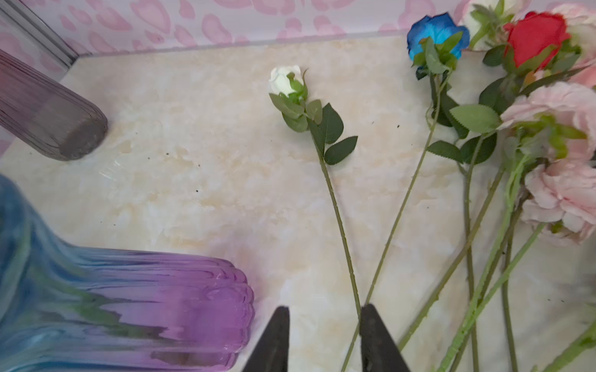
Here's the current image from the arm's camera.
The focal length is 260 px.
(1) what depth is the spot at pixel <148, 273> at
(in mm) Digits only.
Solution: 178
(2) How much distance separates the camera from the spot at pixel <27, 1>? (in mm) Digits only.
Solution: 561
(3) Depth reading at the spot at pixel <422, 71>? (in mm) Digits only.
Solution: 334
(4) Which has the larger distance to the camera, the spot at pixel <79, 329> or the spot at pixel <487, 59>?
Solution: spot at pixel <487, 59>
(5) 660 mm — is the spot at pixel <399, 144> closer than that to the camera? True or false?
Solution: True
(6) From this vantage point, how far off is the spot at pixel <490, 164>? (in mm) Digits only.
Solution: 274
